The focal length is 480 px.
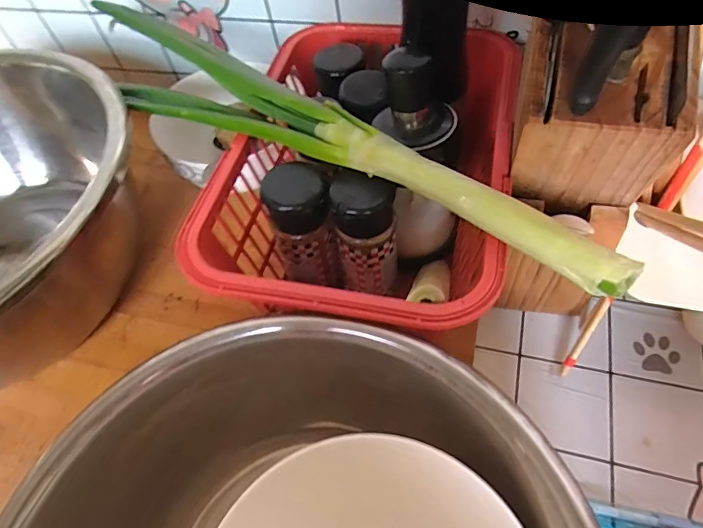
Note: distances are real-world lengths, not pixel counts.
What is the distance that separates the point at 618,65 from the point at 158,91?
0.305m

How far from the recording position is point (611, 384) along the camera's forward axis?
0.329 m

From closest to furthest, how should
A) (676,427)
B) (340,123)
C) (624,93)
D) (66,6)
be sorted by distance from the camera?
(624,93) → (340,123) → (676,427) → (66,6)

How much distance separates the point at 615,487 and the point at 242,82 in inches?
13.56

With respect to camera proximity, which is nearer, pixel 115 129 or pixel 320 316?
pixel 320 316

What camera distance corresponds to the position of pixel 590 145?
225 mm

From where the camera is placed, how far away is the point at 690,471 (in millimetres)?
295

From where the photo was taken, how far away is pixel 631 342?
0.343 meters

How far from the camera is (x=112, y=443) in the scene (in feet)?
0.780

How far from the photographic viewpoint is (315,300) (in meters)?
0.241

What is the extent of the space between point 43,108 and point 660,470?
0.514 metres

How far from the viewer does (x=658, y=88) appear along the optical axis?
21.0 cm

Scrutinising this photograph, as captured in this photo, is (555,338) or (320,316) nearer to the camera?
(320,316)

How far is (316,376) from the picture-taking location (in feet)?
0.836

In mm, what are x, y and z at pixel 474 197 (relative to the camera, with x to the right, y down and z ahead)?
(62, -33, 242)

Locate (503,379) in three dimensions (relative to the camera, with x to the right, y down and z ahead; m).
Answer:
(0.106, 0.080, 0.339)

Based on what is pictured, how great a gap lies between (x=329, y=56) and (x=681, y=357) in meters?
0.328

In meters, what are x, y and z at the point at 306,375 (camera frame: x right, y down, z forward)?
(-0.024, 0.058, 0.256)

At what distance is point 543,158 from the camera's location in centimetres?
24.4

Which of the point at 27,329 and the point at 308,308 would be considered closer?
the point at 308,308

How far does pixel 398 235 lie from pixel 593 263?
155 millimetres

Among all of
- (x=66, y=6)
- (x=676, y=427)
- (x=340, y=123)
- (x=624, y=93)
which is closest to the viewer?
(x=624, y=93)

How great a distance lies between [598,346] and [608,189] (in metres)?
0.134
